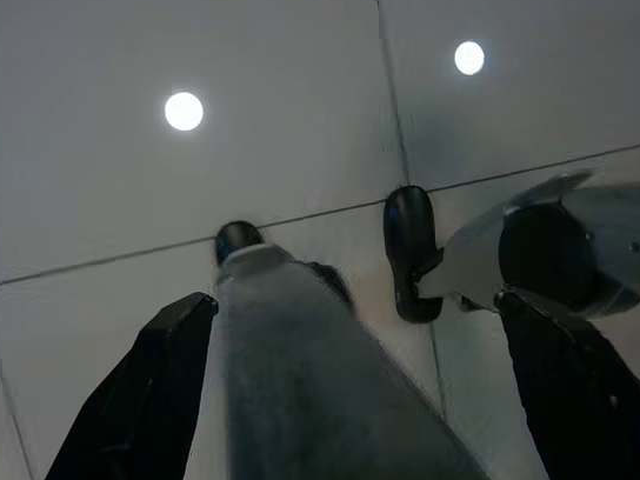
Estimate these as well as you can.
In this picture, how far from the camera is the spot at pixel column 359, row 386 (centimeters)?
13.9 cm

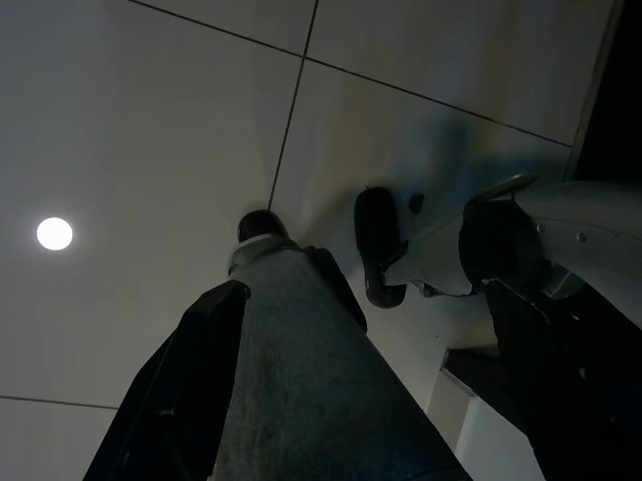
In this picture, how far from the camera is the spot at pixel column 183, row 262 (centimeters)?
60.8 cm

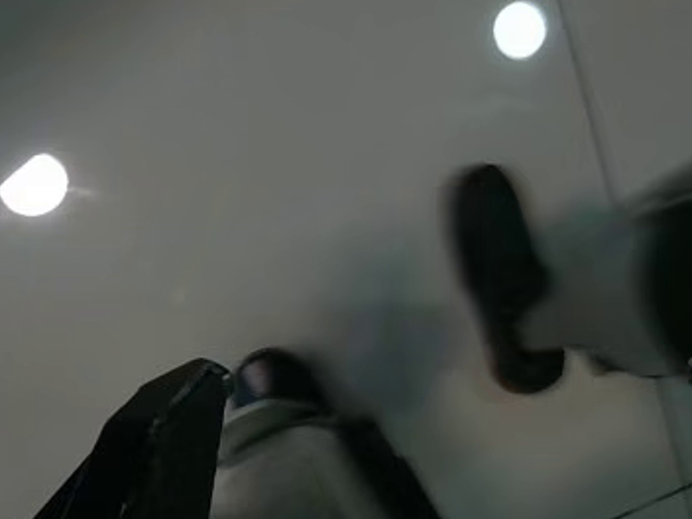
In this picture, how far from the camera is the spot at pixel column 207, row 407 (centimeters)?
10.5 cm

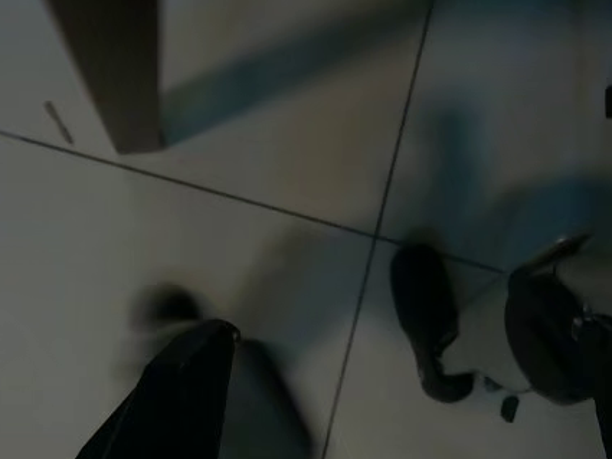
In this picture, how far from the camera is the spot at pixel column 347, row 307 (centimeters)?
66.6 cm

